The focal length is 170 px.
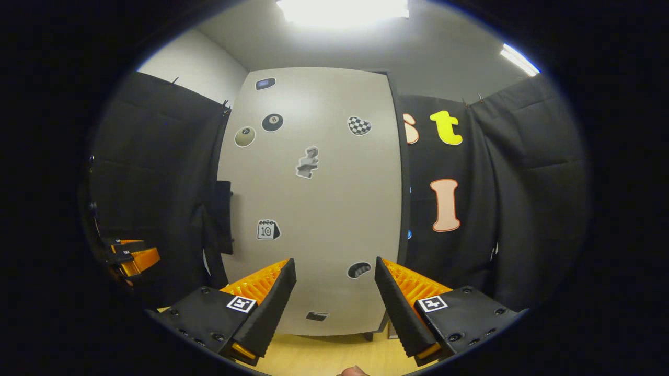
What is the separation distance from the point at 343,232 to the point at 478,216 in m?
0.810

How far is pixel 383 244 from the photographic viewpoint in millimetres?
311

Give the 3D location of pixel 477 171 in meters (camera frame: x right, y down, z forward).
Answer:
(0.789, -0.130, 0.678)

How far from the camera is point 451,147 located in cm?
75.0

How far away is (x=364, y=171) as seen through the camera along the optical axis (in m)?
0.318

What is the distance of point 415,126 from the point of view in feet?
2.620

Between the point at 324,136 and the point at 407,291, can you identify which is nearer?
the point at 407,291

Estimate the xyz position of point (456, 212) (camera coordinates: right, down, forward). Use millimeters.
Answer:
(626, 119, 702)

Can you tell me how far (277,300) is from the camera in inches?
3.49

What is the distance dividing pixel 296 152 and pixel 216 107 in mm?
1089

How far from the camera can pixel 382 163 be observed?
1.048ft

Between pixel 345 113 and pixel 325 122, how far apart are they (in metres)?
0.050

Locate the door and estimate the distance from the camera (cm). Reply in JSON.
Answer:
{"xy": [313, 208], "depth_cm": 31.4}

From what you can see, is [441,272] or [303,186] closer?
[303,186]

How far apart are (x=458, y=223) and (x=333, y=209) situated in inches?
29.92

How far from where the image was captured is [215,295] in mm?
62

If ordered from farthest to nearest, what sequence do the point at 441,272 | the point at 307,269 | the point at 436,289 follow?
the point at 441,272
the point at 307,269
the point at 436,289

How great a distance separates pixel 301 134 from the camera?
1.051 feet
